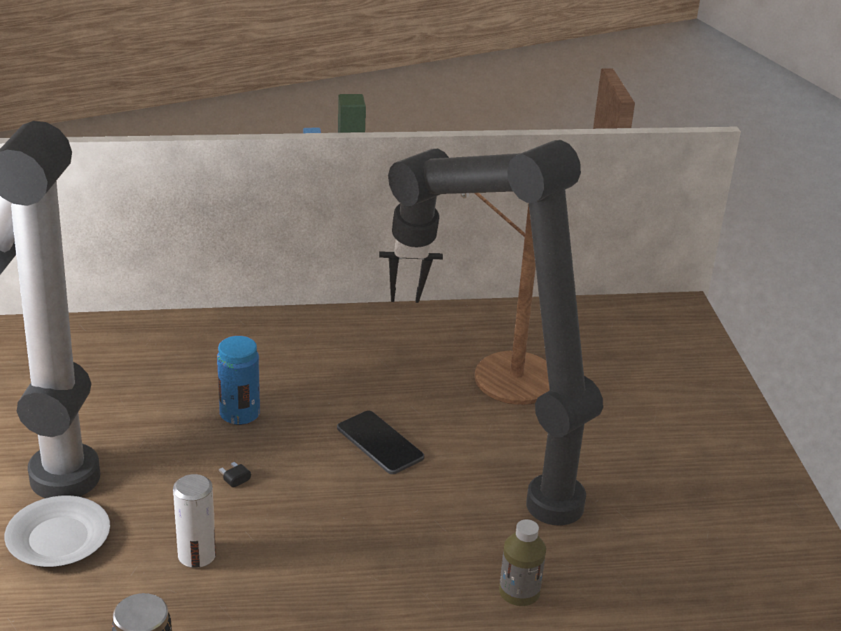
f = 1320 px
Q: Can you tell how far the jar at x=238, y=380 is from the camera?
A: Maybe 6.8 ft.
Q: Depth of the plate at x=57, y=531 from the viewer?
A: It's about 6.2 ft away.
Q: distance from camera to the surface at x=493, y=385?
A: It's 7.3 ft away.
Q: The jar at x=238, y=380 from the surface at x=558, y=568, distance?
A: Around 1.9 ft, point to point.
